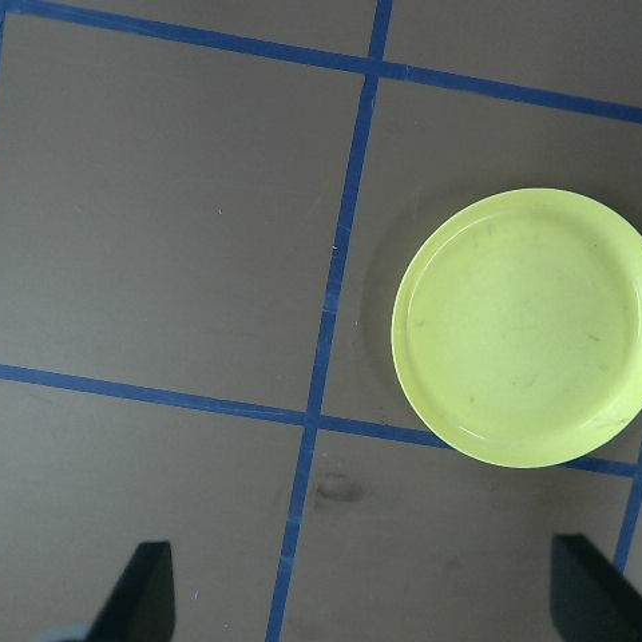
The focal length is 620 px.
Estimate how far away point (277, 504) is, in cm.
43.1
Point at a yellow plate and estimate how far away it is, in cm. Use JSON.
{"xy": [530, 328], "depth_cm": 41.4}
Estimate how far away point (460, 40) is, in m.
0.393
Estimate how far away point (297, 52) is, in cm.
39.2
